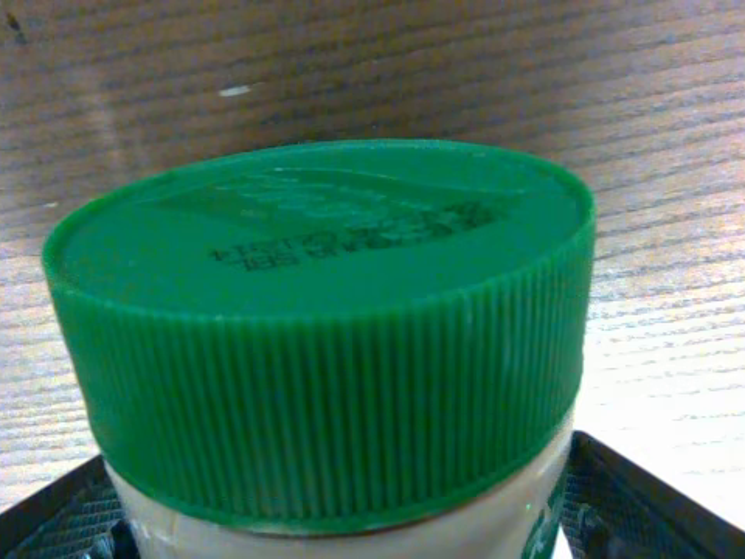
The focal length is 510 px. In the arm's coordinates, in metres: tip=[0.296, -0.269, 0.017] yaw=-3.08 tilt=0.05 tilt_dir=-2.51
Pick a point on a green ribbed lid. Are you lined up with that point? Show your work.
Green ribbed lid: pixel (318, 294)
Going straight down, the gripper lands at: (347, 379)
Gap right in the picture ≈ -0.005 m
Gap up in the picture ≈ 0.044 m
Picture right, in the arm's axes = (cos(yaw), sin(yaw)) = (cos(-3.08), sin(-3.08)) = (-0.998, -0.062)
Picture up, in the arm's axes = (-sin(yaw), cos(yaw)) = (0.062, -0.998)
Move = gap right × picture right + gap up × picture up = -0.005 × (-0.998, -0.062) + 0.044 × (0.062, -0.998) = (0.008, -0.044) m
New position = tip + move = (0.296, -0.269) + (0.008, -0.044) = (0.304, -0.313) m
Distance to move = √(0.008² + (-0.044)²) = 0.045 m
Lined up (within 0.02 m)? 0.045 ≥ 0.02, so no
